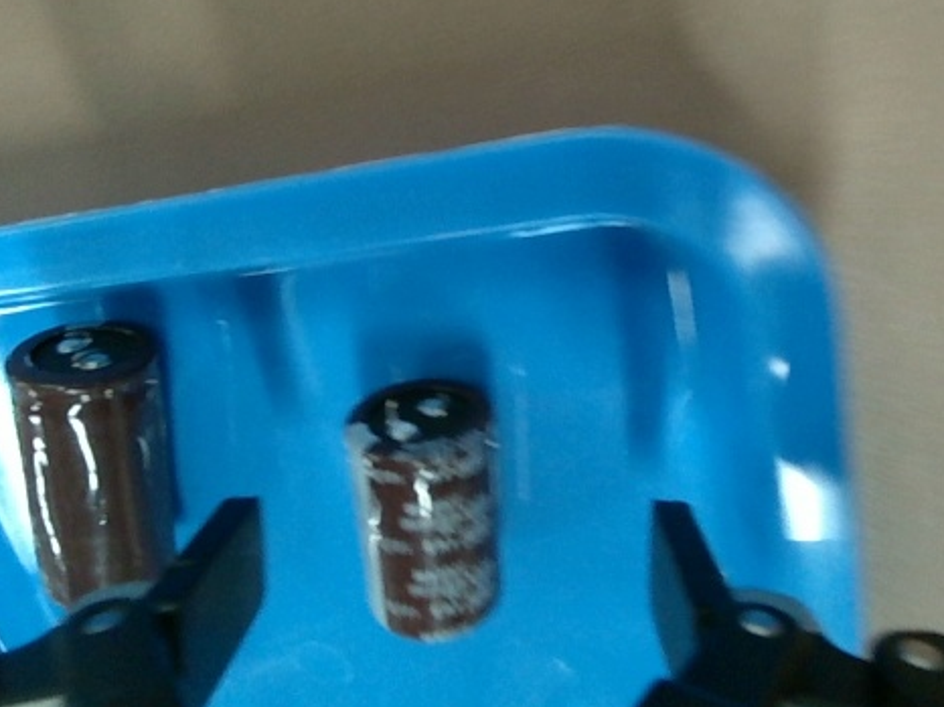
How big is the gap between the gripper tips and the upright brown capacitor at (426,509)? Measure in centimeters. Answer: 1.5 centimeters.
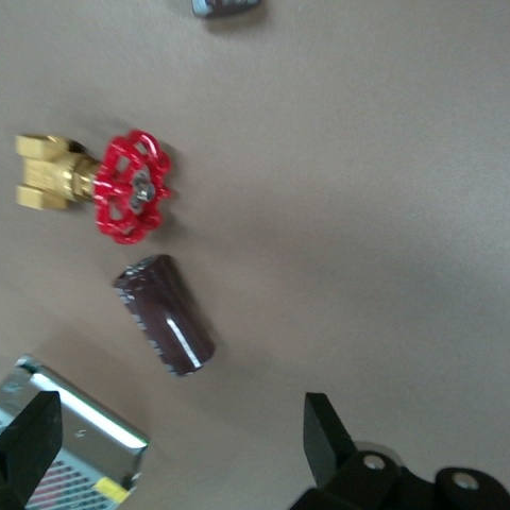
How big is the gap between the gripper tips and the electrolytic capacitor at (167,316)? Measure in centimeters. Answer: 5.8 centimeters.
